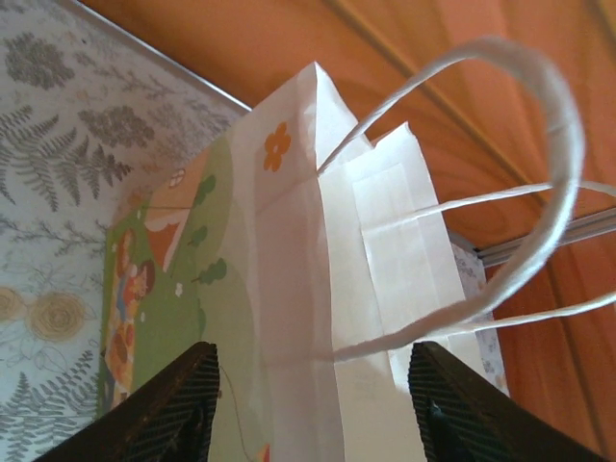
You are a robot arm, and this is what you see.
Q1. i need the depth for the spot at (36,351)
Use metres. Roughly is fine.
A1. Around 0.29m.

Q2. 0.4m — is the spot at (392,224) closer than that to the camera?
A2. Yes.

Q3. Need the closer of the spot at (423,110) and the spot at (358,178) to the camera.
A3. The spot at (358,178).

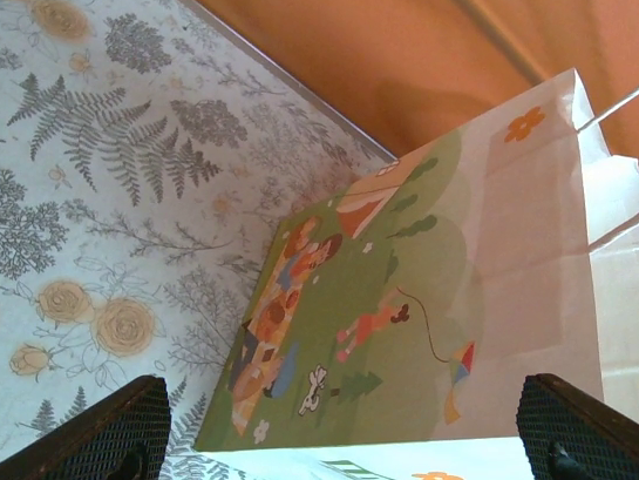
Q4. i need the depth for the spot at (476,455)
Use metres. Roughly is fine.
A4. Around 0.17m.

Q5. 0.8m — is the spot at (285,281) closer than that to the camera?
A5. Yes.

Q6. Need the closer of the spot at (199,189) and the spot at (76,292) to the camera.
A6. The spot at (76,292).

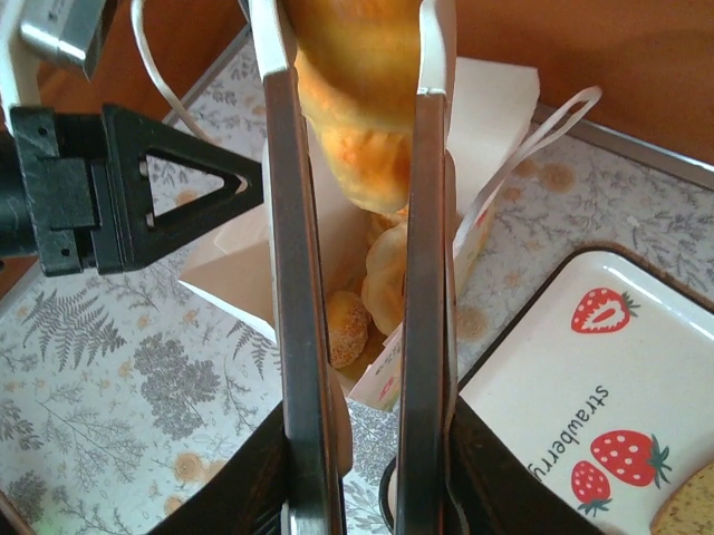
Q7. i need the depth for the spot at (552,29)
Use metres. Roughly is fine.
A7. Around 0.47m.

Q8. 0.8m — is the spot at (544,469) closer than that to the camera?
A8. Yes.

Q9. Need the closer of the spot at (273,207) and the spot at (111,240) to the camera.
A9. The spot at (273,207).

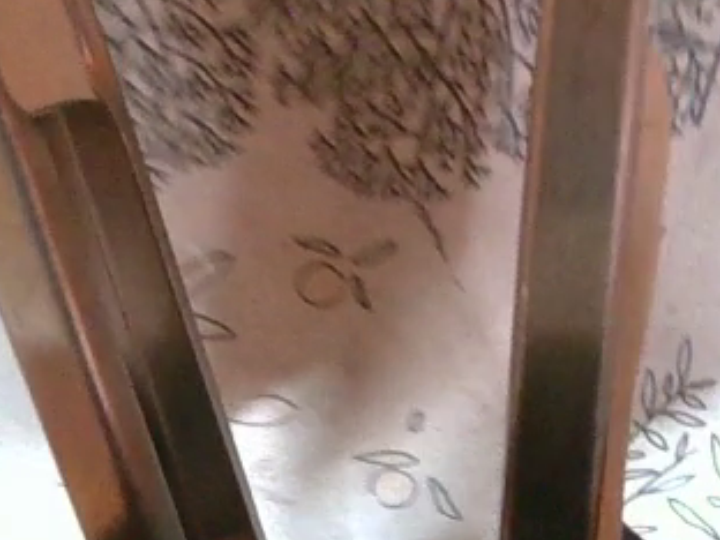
Q10. i need the depth for the spot at (275,324)
Use metres. Roughly is fine.
A10. Around 0.11m.

Q11. 0.22m — is the spot at (257,421) closer than that to the camera?
A11. Yes.

Q12. Need the closer of the spot at (95,497) and the spot at (513,185) to the camera.
A12. The spot at (95,497).

